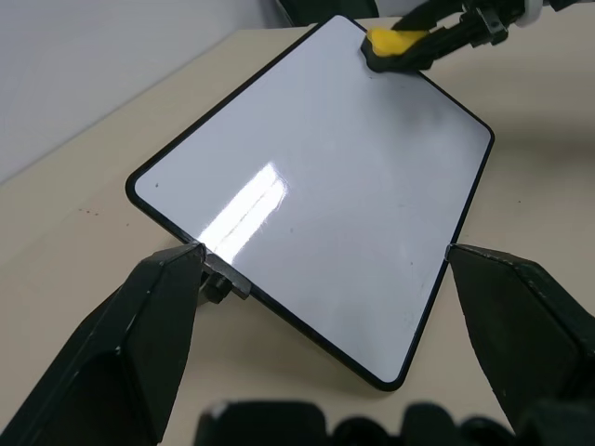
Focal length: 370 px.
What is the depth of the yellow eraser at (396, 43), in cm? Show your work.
Real size ≈ 1.9 cm
Edges: (396, 55), (397, 31)
Apparent size = √((397 - 396)² + (55 - 31)²) = 24 px
Distance = focal length × real size / apparent size = 370 × 1.9 / 24 = 29.3 cm
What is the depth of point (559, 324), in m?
0.062
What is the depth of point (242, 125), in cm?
23.6
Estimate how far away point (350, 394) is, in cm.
21.0
